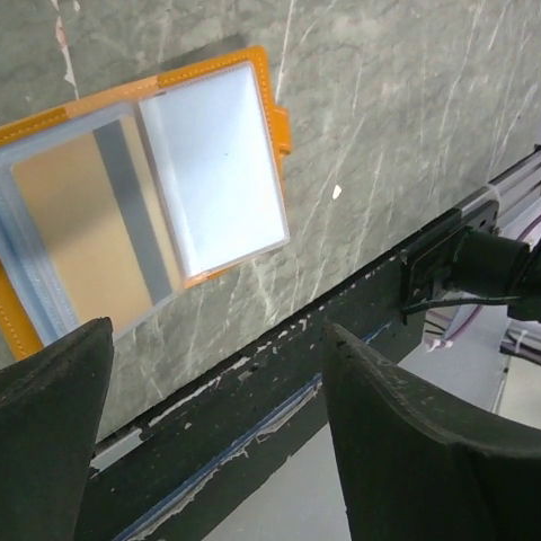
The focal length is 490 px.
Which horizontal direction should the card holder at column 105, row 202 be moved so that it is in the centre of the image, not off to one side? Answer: right
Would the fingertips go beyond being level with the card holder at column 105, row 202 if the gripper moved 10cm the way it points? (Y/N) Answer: Y
